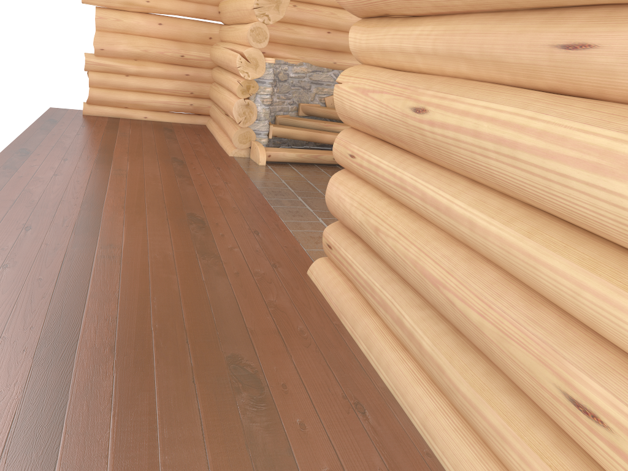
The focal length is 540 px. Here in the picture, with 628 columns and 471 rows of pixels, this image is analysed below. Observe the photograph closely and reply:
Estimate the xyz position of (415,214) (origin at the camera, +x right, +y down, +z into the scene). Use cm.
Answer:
(57, -12, 306)

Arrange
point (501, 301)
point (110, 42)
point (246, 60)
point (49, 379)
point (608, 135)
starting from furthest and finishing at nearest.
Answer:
point (110, 42) > point (246, 60) > point (49, 379) > point (501, 301) > point (608, 135)

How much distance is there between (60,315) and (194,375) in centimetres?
101

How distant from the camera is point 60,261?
13.1 feet

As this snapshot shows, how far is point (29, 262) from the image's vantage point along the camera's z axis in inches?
153

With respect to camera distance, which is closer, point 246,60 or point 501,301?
point 501,301

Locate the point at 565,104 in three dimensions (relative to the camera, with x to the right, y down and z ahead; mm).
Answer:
(915, -476, 1977)

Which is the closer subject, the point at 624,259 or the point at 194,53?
the point at 624,259

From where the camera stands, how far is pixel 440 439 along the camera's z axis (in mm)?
2484

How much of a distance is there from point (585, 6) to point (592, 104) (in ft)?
1.44

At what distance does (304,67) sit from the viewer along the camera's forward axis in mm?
9477

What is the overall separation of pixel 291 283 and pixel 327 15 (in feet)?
21.5

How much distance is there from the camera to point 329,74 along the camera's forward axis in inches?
383

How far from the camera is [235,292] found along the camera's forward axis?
384 cm

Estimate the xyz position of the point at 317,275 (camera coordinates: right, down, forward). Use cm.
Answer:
(3, 31, 416)

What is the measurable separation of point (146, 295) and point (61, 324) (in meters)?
0.60

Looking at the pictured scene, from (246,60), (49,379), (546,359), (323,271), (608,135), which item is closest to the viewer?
(608,135)

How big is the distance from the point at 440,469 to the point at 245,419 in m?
0.91

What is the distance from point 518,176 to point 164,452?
1.83 m

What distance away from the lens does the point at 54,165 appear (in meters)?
6.54

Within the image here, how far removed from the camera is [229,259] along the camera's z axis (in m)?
4.41

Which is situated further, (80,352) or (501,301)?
(80,352)

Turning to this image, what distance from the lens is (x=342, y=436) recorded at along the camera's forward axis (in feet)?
8.29
